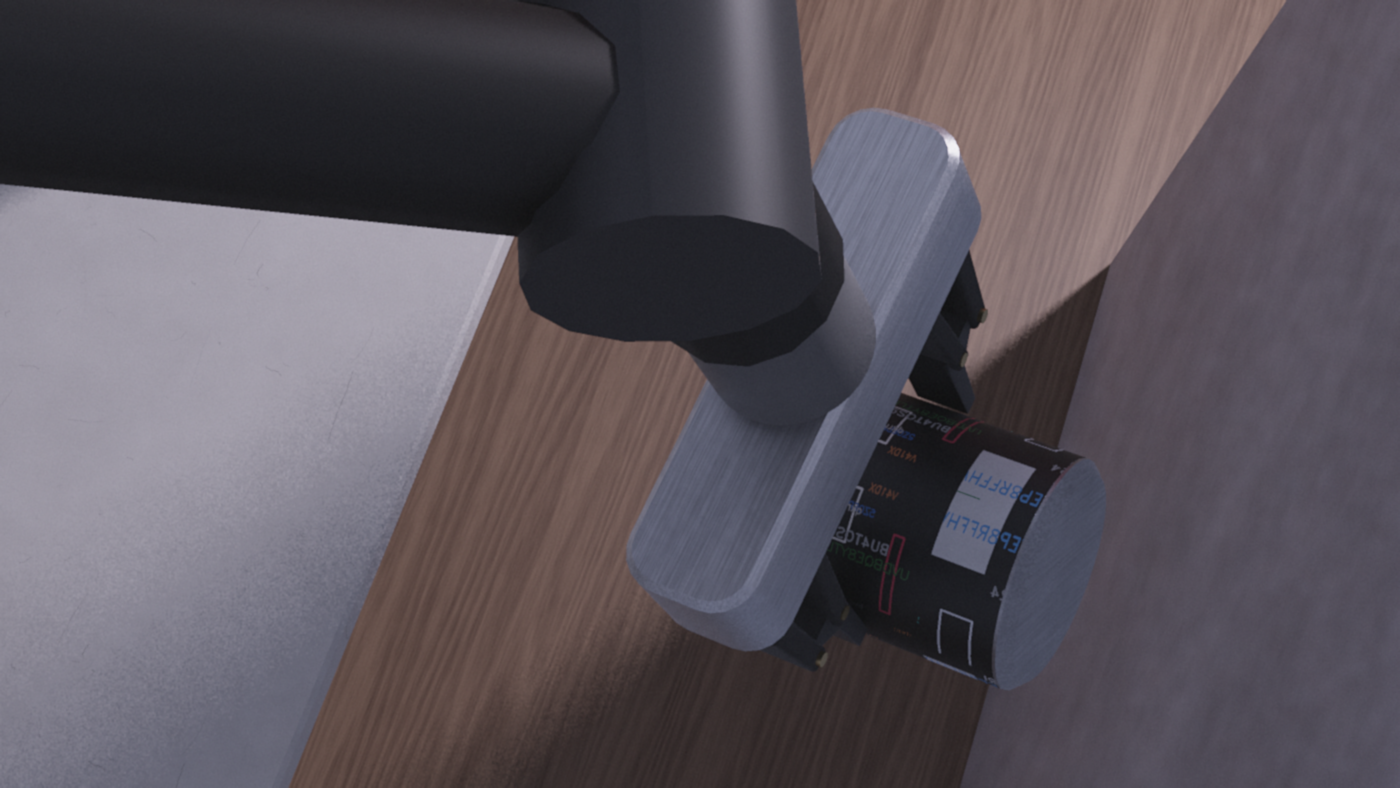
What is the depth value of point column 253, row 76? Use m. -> 0.5 m
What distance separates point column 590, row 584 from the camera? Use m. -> 1.5 m
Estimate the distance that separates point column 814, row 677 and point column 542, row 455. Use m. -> 0.2 m
